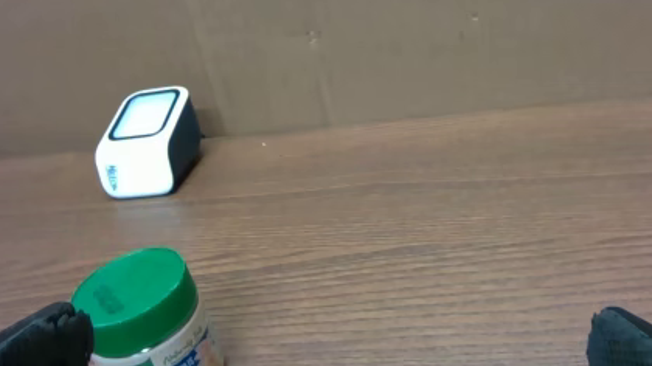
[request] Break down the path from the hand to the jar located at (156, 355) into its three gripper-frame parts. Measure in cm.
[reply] Left 10.6 cm; down 14.6 cm; forward 12.9 cm
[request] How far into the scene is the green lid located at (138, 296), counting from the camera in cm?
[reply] 27.8 cm
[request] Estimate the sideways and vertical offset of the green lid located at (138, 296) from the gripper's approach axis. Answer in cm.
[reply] Left 11.8 cm; down 12.0 cm
